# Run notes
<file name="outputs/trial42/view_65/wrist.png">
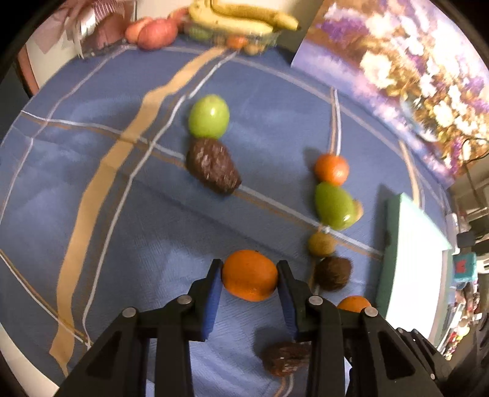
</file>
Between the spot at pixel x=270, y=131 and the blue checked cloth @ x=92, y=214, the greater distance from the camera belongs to the spot at pixel x=270, y=131.
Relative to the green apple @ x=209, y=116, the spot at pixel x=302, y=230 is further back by 3.3 centimetres.
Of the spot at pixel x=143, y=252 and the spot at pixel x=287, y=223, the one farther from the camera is the spot at pixel x=287, y=223.
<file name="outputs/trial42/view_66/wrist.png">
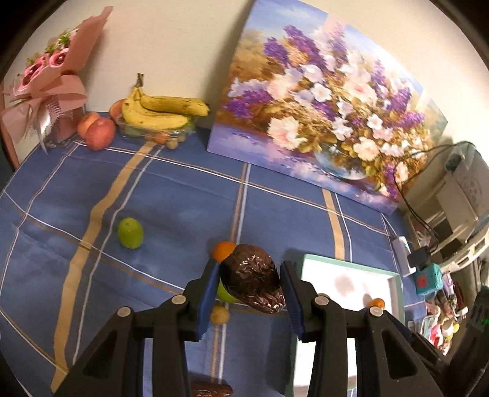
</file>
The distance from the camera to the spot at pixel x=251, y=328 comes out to 22.1 centimetres.
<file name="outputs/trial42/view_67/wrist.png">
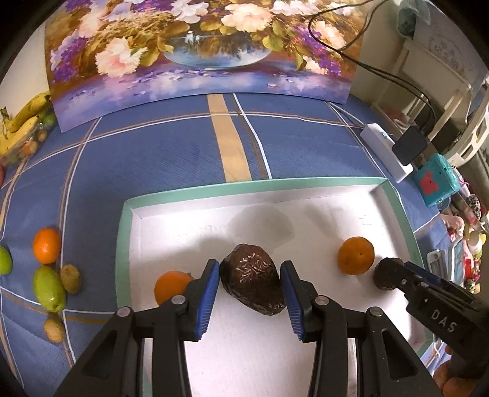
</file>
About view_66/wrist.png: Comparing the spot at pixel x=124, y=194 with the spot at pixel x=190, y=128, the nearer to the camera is the spot at pixel x=124, y=194.
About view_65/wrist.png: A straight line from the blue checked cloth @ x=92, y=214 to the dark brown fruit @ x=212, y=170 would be 12.2 centimetres long.
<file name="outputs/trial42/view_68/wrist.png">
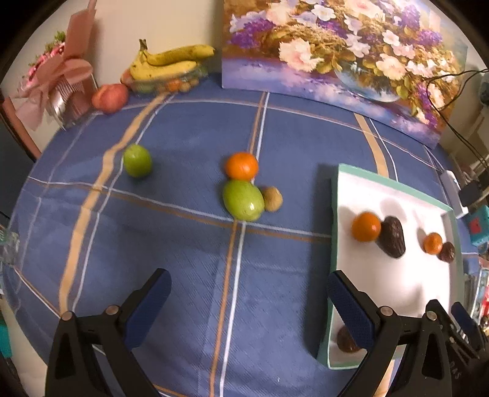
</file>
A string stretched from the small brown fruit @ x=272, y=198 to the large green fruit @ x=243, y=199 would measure 3.6 centimetres.
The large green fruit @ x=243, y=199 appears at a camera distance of 18.2 centimetres.
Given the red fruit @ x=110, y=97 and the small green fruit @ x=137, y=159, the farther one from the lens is the red fruit.
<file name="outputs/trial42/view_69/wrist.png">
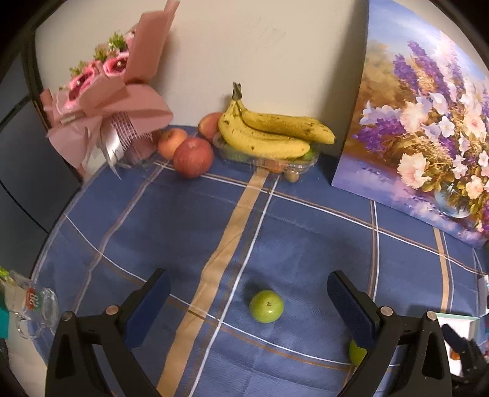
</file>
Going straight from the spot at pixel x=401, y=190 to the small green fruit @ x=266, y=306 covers 32.4 centimetres.
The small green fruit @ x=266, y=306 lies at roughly 17.7 centimetres from the camera.
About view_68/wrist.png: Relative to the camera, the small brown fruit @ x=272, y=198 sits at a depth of 20.0 centimetres.
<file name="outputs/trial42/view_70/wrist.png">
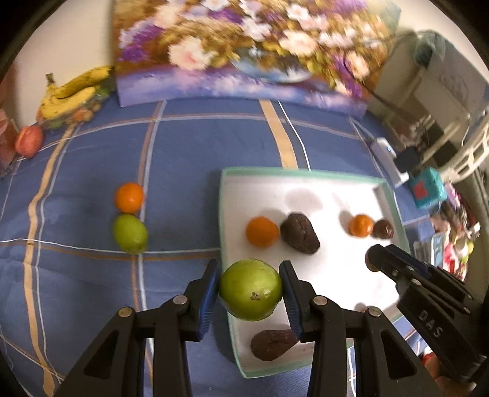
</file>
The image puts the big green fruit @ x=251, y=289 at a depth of 8.3 centimetres.
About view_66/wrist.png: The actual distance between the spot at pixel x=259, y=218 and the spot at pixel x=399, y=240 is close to 42.6 centimetres.
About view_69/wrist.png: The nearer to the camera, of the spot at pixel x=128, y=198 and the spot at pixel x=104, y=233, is the spot at pixel x=104, y=233.
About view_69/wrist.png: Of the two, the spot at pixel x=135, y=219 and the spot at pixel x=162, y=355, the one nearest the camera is the spot at pixel x=162, y=355.
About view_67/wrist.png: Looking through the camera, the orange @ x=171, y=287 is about 10.4 centimetres away.
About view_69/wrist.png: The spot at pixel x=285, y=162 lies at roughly 29.9 centimetres from the camera.
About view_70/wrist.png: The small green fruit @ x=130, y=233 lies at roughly 16.3 centimetres from the camera.
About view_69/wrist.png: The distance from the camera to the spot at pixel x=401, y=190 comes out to 26.9 centimetres.
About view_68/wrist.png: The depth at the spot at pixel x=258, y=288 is 17.5 centimetres.
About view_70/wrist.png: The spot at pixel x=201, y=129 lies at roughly 26.9 centimetres from the camera.
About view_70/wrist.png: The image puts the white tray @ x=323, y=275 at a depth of 21.2 centimetres.
